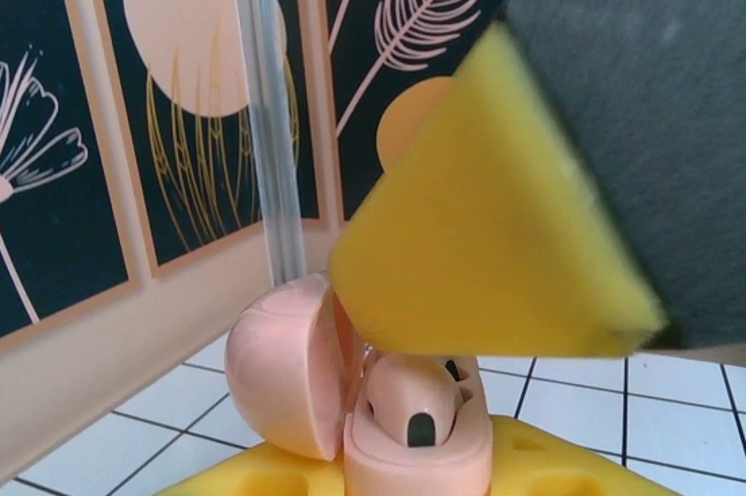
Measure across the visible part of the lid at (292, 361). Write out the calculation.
Physical span: about 2.6 cm
Edges: (275, 445), (311, 275)
Span in the image = sqrt((311 - 275)^2 + (445 - 275)^2) = 174 px
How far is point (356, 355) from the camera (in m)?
0.086
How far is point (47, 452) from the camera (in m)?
0.504
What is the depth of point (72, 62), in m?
0.518
